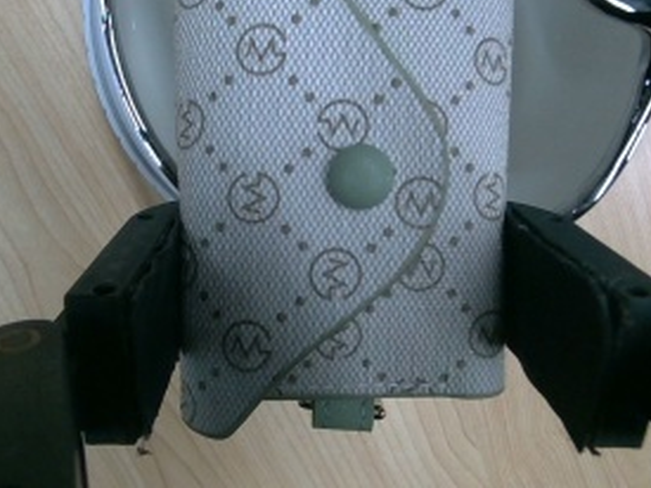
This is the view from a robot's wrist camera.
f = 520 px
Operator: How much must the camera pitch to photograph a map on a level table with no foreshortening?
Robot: approx. 25 deg
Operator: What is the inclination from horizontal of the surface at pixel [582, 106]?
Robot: approx. 78 deg
